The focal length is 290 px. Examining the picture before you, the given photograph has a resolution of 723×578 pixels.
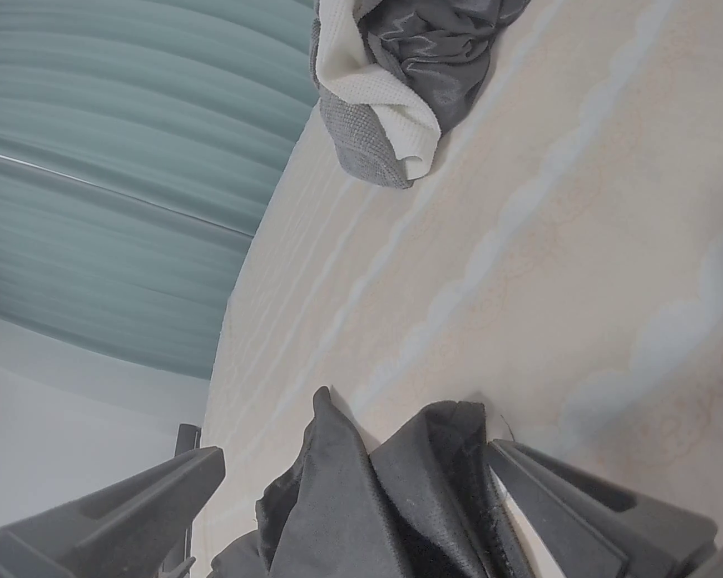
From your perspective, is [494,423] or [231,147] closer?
[494,423]

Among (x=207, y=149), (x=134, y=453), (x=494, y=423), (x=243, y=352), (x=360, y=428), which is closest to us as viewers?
(x=494, y=423)

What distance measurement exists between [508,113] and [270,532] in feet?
1.090

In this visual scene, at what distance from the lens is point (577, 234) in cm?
9.2

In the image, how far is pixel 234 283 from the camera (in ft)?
5.895

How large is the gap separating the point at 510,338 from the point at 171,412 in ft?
8.948

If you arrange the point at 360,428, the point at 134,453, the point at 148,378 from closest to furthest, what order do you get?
the point at 360,428
the point at 134,453
the point at 148,378

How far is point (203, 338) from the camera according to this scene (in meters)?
2.057

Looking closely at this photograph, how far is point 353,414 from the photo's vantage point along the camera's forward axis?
0.177 metres

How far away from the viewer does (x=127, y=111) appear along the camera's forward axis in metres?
1.025

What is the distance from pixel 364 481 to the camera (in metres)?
0.129

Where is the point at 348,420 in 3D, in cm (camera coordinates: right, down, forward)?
(-0.8, 8.5, 17.6)

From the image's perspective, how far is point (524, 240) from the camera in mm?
113

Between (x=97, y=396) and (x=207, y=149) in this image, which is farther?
(x=97, y=396)

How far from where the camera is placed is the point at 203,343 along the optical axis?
208.4 cm

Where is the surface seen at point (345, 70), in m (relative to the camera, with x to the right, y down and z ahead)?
(-0.009, -0.144, 0.164)

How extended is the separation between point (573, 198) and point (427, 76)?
0.407ft

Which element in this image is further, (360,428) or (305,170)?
(305,170)

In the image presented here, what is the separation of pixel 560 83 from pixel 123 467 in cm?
283.5

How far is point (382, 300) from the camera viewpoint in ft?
0.625

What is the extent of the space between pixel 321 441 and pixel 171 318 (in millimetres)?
2166

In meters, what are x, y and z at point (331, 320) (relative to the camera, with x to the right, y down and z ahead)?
(-0.026, 0.028, 0.250)

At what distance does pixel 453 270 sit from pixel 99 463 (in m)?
2.770
